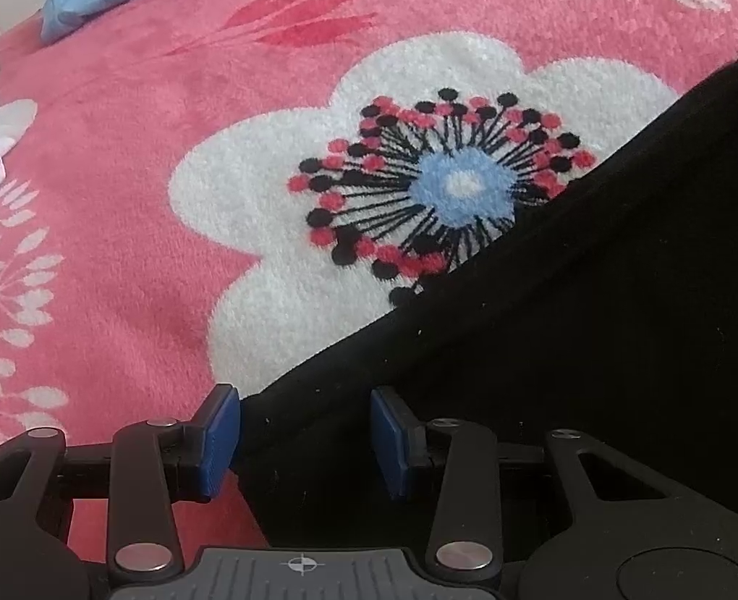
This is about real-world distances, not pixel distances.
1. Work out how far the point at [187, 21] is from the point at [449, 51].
around 0.22 m
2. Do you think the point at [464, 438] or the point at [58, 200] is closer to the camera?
the point at [464, 438]
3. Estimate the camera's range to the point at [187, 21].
around 0.37 m
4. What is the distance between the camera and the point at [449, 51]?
around 0.28 m
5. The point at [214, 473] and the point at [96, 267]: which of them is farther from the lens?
the point at [96, 267]
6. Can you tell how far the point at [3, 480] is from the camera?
around 0.07 m
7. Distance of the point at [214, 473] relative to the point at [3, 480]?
around 0.04 m
